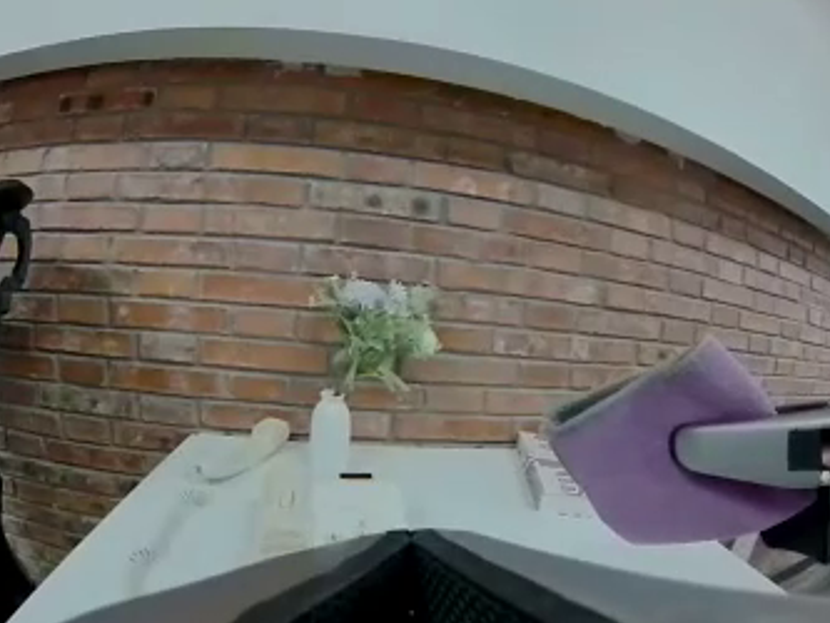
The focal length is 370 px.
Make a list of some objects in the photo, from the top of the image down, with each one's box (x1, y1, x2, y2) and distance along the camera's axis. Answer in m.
flower bouquet: [312, 277, 441, 394]; 0.540 m
white vase: [309, 389, 351, 483]; 0.559 m

